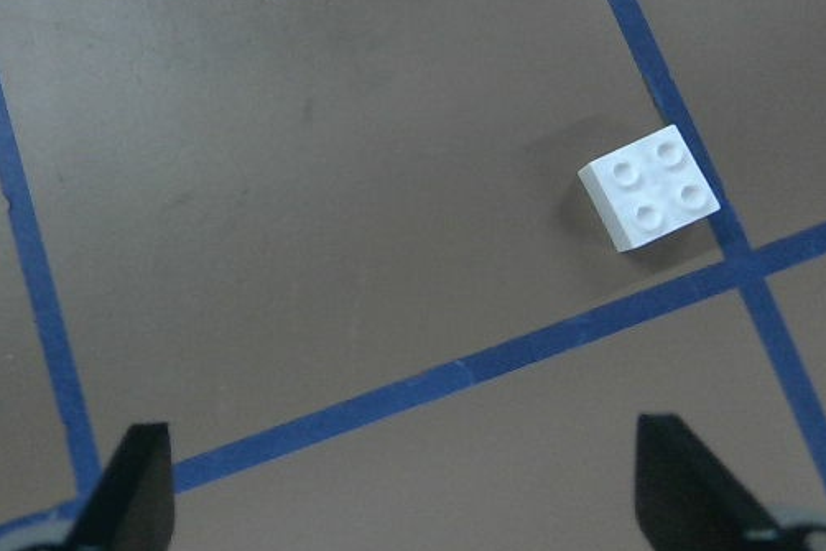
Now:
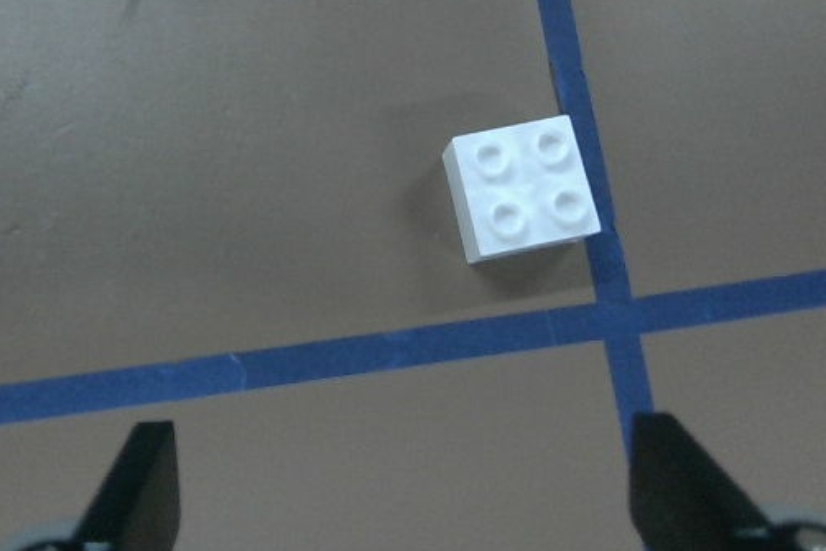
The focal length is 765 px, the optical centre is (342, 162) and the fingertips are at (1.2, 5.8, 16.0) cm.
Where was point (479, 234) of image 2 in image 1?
[628, 232]
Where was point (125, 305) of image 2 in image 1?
[367, 341]
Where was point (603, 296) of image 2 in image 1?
[728, 254]
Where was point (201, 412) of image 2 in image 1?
[447, 408]
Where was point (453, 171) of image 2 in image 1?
[593, 186]
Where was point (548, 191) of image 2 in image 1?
[674, 188]
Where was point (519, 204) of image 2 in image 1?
[653, 203]
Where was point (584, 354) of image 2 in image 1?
[725, 301]
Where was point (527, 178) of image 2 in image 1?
[654, 181]
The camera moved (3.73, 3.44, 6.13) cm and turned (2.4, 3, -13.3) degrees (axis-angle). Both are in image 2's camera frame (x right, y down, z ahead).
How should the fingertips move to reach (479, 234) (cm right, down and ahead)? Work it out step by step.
Same point in image 1: (628, 232)
Lens distortion: small
Corrected for the turn = (628, 232) rotated by (-2.4, -3, 13.3) degrees = (558, 321)
Shift in y = 321 − 234 = 87 px
Pixels from centre = 321 − 162 = 159 px
Depth = (focal length × move down − pixels from centre × move ahead) / shift = (765 × 3.44 − 159 × 6.13) / 87 = (2631.6 − 974.67) / 87 = 1656.93 / 87 = 19.0 cm
Right of the camera = (x − centre x) × depth / focal length = (479 − 342) × 19.0 / 765 = 3.4 cm
Down from the camera = (y − centre y) × depth / focal length = (234 − 162) × 19.0 / 765 = 1.8 cm
Offset = (right, down, depth) − fingertips = (3.4, 1.8, 19.0) − (1.2, 5.8, 16.0) = (2.2, -4.0, 3.0) cm
Between the fingers? no
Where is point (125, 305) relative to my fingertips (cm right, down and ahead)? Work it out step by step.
Same point in image 1: (367, 341)
Lens distortion: small
Corrected for the turn = (367, 341) rotated by (-2.4, -3, 13.3) degrees = (281, 371)
Shift in x = 281 − 125 = 156 px
Pixels from centre = 281 − 342 = -61 px
Depth = (focal length × move right − pixels from centre × move ahead) / shift = (765 × 3.73 − (-61) × 6.13) / 156 = (2853.45 − (-373.93)) / 156 = 3227.38 / 156 = 20.7 cm
Right of the camera = (x − centre x) × depth / focal length = (125 − 342) × 20.7 / 765 = -5.9 cm
Down from the camera = (y − centre y) × depth / focal length = (305 − 162) × 20.7 / 765 = 3.9 cm
Offset = (right, down, depth) − fingertips = (-5.9, 3.9, 20.7) − (1.2, 5.8, 16.0) = (-7.1, -1.9, 4.7) cm
Between the fingers? no
